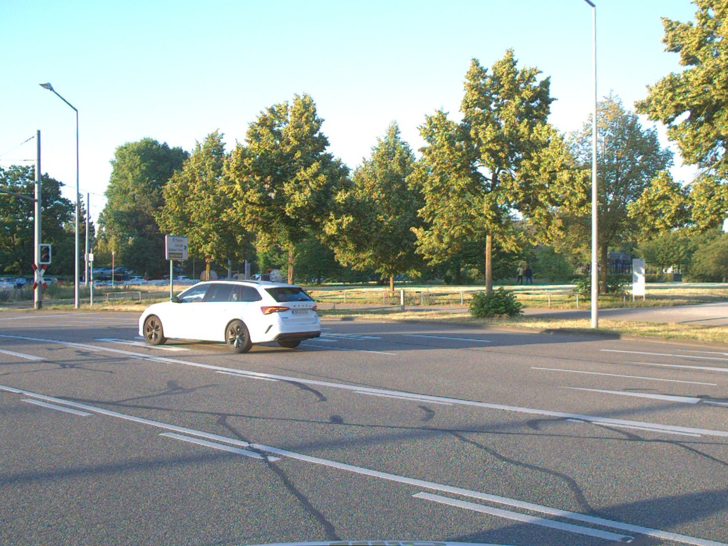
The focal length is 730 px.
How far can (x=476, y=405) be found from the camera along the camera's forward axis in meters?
9.07

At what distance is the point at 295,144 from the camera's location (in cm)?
3240

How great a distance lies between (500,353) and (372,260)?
78.3ft

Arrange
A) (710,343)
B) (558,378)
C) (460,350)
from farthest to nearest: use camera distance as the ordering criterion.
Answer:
(710,343), (460,350), (558,378)

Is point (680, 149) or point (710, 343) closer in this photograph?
point (710, 343)

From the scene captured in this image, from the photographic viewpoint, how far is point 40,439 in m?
6.79

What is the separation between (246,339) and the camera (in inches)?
592

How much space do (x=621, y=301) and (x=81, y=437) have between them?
29388mm

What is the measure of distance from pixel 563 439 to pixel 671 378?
18.7 feet

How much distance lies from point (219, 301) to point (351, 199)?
1874 cm

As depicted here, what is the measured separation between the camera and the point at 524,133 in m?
26.0

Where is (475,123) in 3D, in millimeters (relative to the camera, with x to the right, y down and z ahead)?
(3930, -5050, 25986)

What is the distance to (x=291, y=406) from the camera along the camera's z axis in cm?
884

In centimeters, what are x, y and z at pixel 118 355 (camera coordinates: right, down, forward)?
(-483, 154, 1432)

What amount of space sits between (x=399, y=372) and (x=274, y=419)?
14.6 ft

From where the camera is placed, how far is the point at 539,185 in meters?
26.9

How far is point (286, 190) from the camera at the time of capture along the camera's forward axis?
31436 millimetres

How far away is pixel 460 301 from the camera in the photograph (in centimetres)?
3775

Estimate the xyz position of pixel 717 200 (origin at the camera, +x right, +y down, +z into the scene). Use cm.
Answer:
(979, -192, 2058)

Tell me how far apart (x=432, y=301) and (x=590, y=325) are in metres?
13.6

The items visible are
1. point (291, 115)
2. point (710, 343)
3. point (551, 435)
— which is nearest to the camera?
point (551, 435)

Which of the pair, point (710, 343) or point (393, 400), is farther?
point (710, 343)

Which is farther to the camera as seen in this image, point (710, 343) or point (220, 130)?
point (220, 130)
